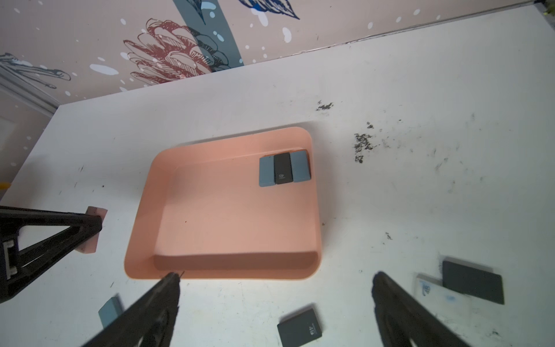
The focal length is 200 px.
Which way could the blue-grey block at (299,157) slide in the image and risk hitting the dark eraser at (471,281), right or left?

Right.

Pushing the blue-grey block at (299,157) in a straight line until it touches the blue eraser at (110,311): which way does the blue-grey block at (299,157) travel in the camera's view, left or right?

Left.

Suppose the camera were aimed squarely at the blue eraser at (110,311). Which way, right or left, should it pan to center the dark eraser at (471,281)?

Right.

